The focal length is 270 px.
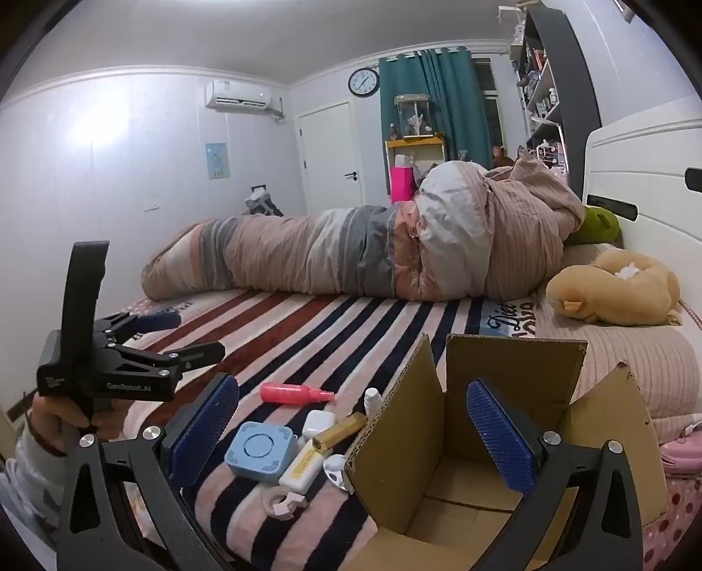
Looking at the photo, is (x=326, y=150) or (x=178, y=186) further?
(x=326, y=150)

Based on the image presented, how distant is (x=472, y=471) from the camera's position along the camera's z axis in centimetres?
24.7

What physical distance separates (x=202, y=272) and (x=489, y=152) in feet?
9.252

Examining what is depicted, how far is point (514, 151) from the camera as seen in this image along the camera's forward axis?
7.116 ft

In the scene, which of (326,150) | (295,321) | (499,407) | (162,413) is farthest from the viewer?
(326,150)

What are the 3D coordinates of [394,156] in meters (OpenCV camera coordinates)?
(0.478, -1.600, 2.690)

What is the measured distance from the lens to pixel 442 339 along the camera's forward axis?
0.532 meters

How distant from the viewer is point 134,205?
162.9 cm

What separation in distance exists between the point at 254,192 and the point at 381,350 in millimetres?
2618

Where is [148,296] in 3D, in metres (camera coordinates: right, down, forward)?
(-0.850, -0.013, 0.899)

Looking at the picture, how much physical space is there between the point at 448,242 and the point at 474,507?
518mm

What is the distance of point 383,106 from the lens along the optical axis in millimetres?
2492

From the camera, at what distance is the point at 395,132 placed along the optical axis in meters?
2.543

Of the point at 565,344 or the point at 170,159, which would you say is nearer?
the point at 565,344

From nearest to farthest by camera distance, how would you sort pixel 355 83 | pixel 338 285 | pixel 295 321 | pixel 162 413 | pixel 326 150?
pixel 162 413 → pixel 295 321 → pixel 338 285 → pixel 355 83 → pixel 326 150

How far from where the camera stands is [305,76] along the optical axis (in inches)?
107.84

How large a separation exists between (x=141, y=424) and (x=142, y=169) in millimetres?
2357

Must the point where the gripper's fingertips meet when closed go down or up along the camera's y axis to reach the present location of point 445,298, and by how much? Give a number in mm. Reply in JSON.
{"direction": "up", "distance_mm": 38}

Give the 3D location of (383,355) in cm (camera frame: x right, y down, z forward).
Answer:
(6.1, 10.8, 50.9)

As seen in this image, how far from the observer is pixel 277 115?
2.914 meters

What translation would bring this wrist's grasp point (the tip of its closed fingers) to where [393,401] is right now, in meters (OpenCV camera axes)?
(0.026, 0.030, 0.037)

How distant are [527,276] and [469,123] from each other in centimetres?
255.9

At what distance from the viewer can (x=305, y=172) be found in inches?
135.90

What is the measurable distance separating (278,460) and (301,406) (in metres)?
0.129

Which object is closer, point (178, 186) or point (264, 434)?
point (264, 434)

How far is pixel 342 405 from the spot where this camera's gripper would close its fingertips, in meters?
0.296

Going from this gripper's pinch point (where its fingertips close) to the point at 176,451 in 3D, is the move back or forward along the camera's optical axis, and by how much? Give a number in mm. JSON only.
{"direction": "back", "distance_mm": 68}
